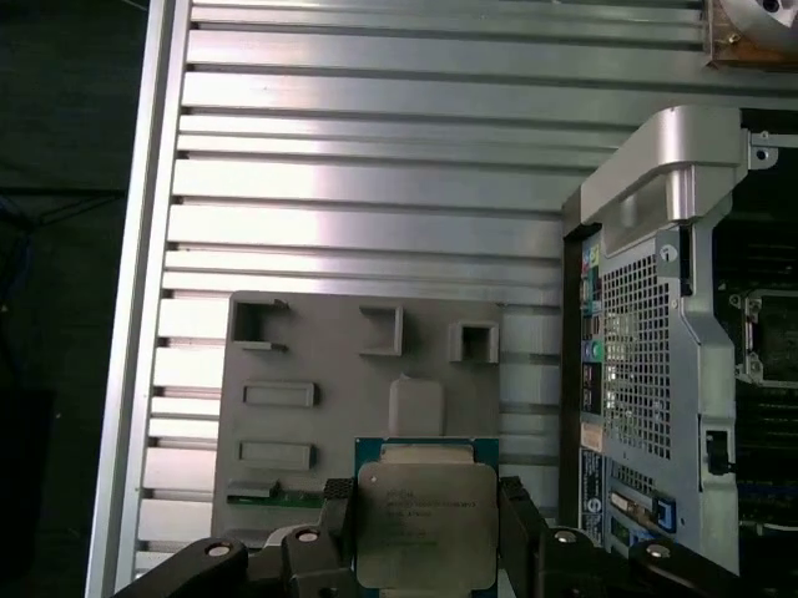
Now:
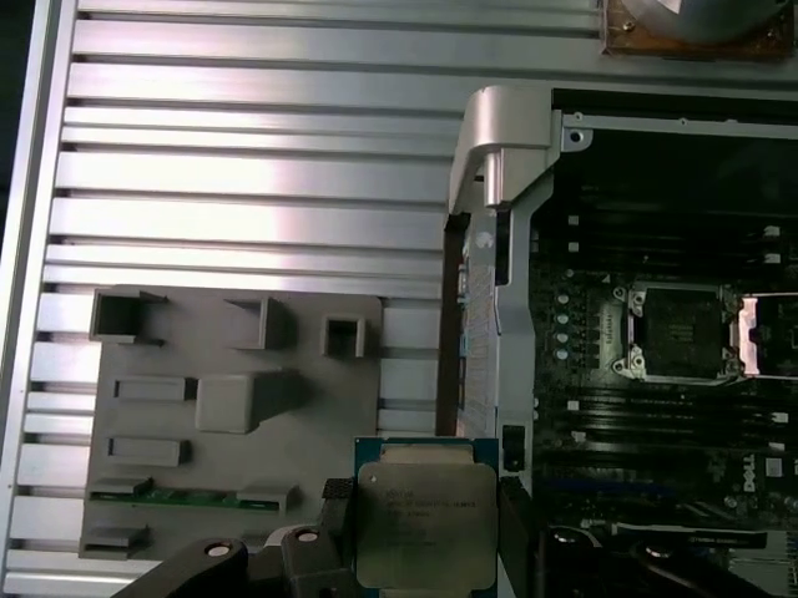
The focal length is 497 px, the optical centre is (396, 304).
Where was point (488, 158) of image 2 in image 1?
[670, 175]
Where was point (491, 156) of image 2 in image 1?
[676, 173]
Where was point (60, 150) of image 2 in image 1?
[176, 157]
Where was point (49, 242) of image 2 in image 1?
[167, 248]
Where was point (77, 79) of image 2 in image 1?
[191, 87]
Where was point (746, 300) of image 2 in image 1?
out of view
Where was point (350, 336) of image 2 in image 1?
[475, 342]
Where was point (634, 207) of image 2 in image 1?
[748, 217]
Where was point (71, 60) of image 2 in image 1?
[185, 69]
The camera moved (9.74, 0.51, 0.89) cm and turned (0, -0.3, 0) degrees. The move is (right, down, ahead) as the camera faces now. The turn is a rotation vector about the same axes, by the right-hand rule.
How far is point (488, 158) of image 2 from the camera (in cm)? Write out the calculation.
Match in image 1: (670, 175)
Lens distortion: small
Without the rotation = (670, 175) rotated by (0, 0.3, 0) degrees = (673, 175)
Shift in x = 673 - 488 = 185 px
Pixels from centre = 673 - 396 = 277 px
Depth = (focal length * move right - pixels from centre * move ahead) / shift = (497 * 9.74 - 277 * 0.89) / 185 = (4840.78 - 246.53) / 185 = 4594.25 / 185 = 24.8 cm
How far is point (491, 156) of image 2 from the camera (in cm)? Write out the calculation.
Match in image 1: (676, 173)
Lens distortion: small
Without the rotation = (676, 173) rotated by (0, 0.3, 0) degrees = (679, 173)
Shift in x = 679 - 491 = 188 px
Pixels from centre = 679 - 396 = 283 px
Depth = (focal length * move right - pixels from centre * move ahead) / shift = (497 * 9.74 - 283 * 0.89) / 188 = (4840.78 - 251.87) / 188 = 4588.91 / 188 = 24.4 cm
